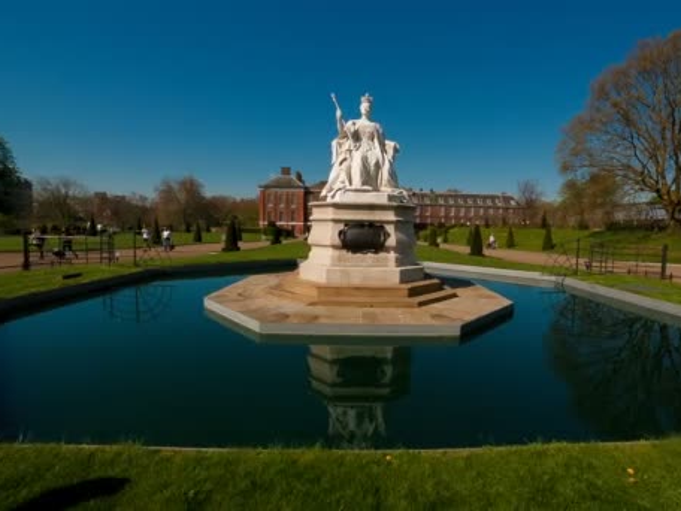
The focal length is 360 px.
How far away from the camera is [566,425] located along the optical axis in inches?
173

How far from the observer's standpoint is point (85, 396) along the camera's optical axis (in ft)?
18.2

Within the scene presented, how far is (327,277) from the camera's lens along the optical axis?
33.6 feet

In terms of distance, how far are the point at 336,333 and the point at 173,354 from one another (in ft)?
10.3

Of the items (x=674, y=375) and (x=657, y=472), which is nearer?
(x=657, y=472)

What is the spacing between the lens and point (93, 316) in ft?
33.8

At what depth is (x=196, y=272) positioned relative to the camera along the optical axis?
1863 cm

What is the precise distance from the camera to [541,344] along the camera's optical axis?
7523 millimetres

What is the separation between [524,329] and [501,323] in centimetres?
67

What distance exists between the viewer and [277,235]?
1452 inches

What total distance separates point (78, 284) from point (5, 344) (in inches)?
216

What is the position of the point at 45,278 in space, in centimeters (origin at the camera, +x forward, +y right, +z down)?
(1379, -1031, 83)

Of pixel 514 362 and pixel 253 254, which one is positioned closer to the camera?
pixel 514 362

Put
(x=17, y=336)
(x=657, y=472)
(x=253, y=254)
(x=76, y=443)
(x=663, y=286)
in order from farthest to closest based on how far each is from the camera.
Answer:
(x=253, y=254) > (x=663, y=286) > (x=17, y=336) > (x=76, y=443) > (x=657, y=472)

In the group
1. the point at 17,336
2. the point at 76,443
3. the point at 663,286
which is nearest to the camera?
the point at 76,443

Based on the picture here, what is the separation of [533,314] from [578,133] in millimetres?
24522

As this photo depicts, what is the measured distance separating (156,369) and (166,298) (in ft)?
21.7

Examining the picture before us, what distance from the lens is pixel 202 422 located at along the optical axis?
473 centimetres

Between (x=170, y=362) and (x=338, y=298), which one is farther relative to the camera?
(x=338, y=298)

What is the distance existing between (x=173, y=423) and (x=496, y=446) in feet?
12.8

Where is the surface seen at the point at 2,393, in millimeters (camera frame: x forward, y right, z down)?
(5744, -4874, 2016)

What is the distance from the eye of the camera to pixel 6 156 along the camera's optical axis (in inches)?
2138

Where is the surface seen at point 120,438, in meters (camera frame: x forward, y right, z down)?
(4.40, -2.50, 2.11)
